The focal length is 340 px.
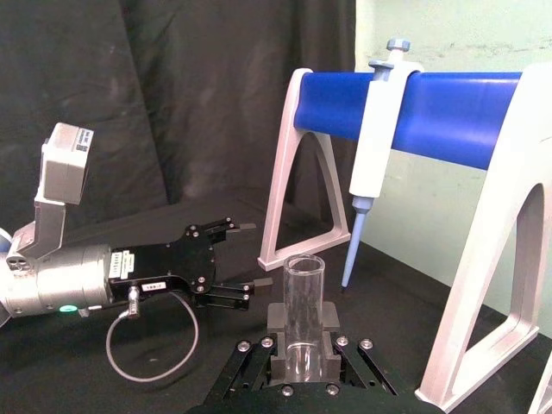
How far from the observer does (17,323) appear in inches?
16.67

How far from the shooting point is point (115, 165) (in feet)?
2.196

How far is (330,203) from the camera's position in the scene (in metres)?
0.559

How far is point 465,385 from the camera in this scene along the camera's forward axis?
31.0 centimetres

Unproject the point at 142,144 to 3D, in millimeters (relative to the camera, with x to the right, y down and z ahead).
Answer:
(-268, -128, 685)

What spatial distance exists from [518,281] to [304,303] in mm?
298

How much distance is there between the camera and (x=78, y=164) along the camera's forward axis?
21.8cm

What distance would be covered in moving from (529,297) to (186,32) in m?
0.691

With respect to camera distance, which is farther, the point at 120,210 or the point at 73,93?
the point at 120,210

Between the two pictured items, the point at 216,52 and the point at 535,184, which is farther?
the point at 216,52

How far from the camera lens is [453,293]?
26.9cm

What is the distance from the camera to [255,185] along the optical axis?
85.2 centimetres

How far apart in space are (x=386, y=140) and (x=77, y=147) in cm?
24.4

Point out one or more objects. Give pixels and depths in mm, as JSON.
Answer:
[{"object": "tube", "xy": [304, 294], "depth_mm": 140}]

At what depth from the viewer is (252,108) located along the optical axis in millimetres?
773

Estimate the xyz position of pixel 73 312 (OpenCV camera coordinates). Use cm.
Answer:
(-26.2, 13.7, 43.7)

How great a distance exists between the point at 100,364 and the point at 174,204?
43.1 cm

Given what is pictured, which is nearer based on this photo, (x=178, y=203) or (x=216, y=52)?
(x=216, y=52)
